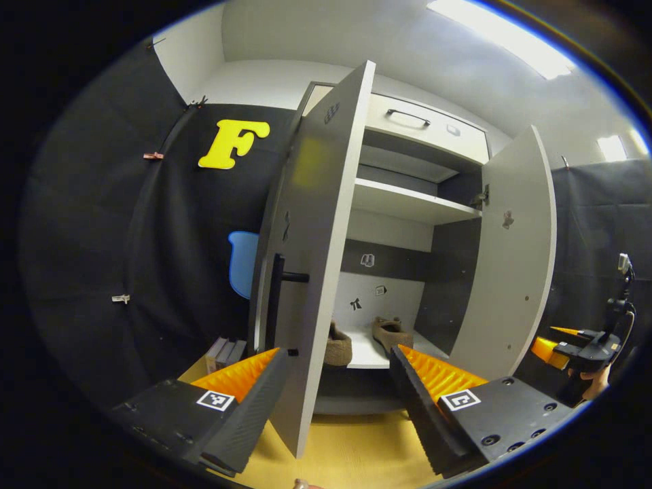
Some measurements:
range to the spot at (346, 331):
62.9 cm.
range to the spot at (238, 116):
86.5 cm.
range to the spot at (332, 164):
21.4 cm.
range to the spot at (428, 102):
108.8 cm.
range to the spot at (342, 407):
44.2 cm.
